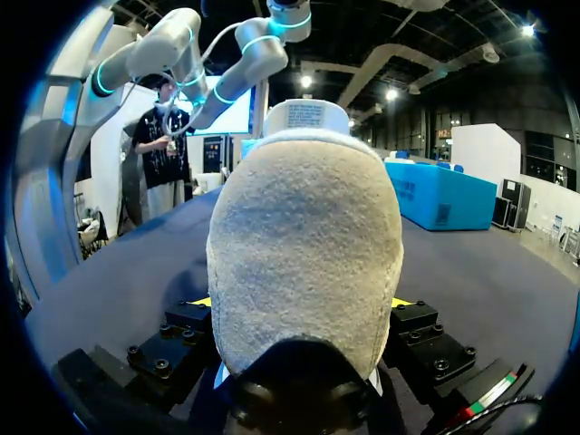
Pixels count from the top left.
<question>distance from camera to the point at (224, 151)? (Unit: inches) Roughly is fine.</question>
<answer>about 170in</answer>
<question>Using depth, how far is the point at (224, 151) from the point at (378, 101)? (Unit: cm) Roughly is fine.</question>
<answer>about 566cm</answer>
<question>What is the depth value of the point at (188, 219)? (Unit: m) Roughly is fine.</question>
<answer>about 0.37m</answer>
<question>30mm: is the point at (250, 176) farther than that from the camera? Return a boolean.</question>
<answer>true</answer>
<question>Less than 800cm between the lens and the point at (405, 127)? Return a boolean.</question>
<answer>true</answer>
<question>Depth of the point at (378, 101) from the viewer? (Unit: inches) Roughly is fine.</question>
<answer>about 222in</answer>
